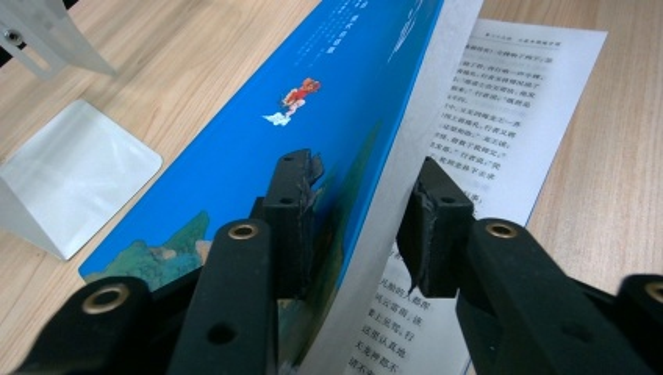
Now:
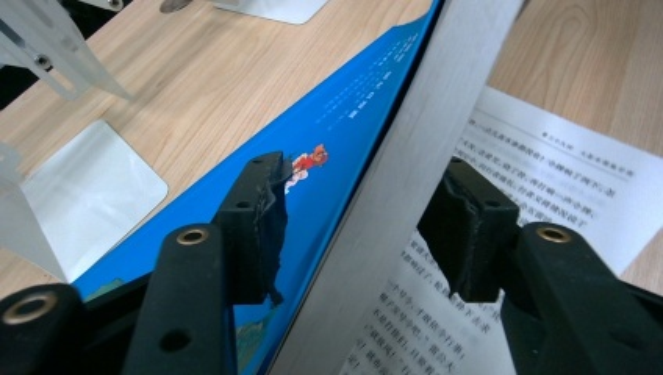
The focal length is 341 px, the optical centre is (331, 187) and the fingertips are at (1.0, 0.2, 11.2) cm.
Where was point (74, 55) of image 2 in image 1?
[48, 31]
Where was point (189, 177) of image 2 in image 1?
[184, 147]
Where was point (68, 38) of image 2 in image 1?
[40, 12]
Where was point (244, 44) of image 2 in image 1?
[227, 17]
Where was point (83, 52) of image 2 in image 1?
[58, 28]
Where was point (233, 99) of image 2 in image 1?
[221, 71]
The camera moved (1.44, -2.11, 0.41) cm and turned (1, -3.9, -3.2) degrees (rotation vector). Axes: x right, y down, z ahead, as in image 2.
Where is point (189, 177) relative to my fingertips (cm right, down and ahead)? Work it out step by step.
In image 1: (184, 147)
Lens distortion: small
With the camera's turn undone = (184, 147) rotated by (-1, 3.9, 3.2) degrees = (213, 147)
Shift in y = 147 − 177 = -30 px
Pixels from centre = 147 − 187 = -40 px
Depth = (focal length × move down − pixels from centre × move ahead) / shift = (341 × (-2.11) − (-40) × 0.41) / (-30) = (-719.51 − (-16.4)) / (-30) = -703.11 / (-30) = 23.4 cm
Right of the camera = (x − centre x) × depth / focal length = (189 − 331) × 23.4 / 341 = -9.7 cm
Down from the camera = (y − centre y) × depth / focal length = (177 − 187) × 23.4 / 341 = -0.7 cm
From the fingertips = (right, down, depth) − fingertips = (-9.7, -0.7, 23.4) − (1.0, 0.2, 11.2) = (-10.7, -0.9, 12.2) cm
Would the fingertips close on that exact spot? no
